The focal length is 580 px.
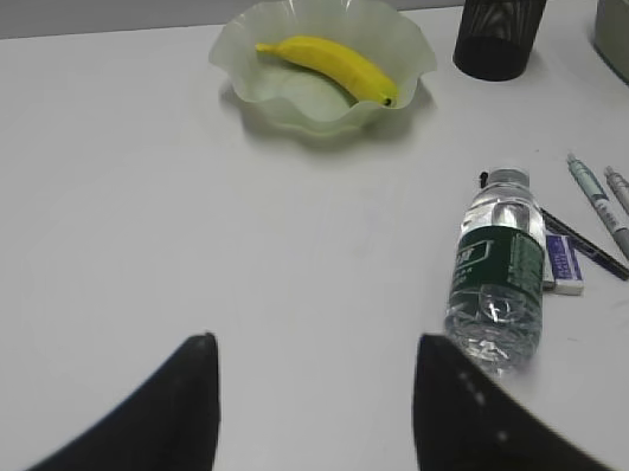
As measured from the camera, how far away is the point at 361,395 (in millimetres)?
381

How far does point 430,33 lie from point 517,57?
11.7 centimetres

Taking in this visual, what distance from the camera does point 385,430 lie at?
14.42 inches

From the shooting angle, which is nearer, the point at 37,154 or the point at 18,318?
the point at 18,318

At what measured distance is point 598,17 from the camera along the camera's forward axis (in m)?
0.635

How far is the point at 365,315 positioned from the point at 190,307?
0.127 m

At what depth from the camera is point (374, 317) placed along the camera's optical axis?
0.421 metres

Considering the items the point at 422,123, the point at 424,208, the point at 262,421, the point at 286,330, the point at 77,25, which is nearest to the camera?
the point at 262,421

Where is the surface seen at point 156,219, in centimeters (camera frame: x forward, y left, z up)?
(47.9, 13.0, 1.3)

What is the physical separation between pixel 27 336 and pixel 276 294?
0.572 feet

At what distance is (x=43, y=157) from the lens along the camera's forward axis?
0.526 metres

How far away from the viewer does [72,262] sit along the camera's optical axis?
0.447 meters

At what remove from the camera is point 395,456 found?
14.02 inches

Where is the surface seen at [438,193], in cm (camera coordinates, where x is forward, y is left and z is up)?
(50.6, -10.7, 3.6)

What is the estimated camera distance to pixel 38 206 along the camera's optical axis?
486 millimetres

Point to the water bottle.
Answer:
(498, 275)

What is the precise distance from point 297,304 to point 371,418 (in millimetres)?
97
